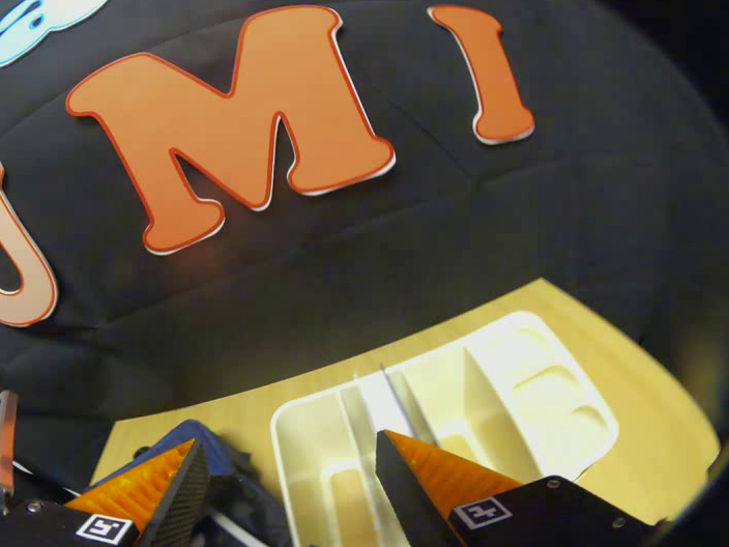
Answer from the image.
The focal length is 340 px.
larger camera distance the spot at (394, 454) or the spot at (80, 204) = spot at (80, 204)
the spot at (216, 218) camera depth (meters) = 0.396
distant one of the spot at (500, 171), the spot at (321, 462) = spot at (500, 171)
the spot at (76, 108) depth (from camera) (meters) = 0.245
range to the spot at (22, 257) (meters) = 0.294
